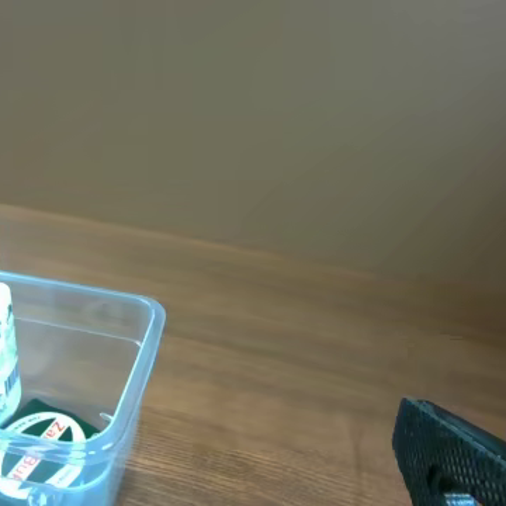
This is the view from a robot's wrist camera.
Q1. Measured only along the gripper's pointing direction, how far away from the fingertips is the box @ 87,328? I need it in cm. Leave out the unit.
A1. 19.5

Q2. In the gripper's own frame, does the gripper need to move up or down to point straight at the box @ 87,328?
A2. down

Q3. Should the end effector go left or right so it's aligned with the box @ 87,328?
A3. left

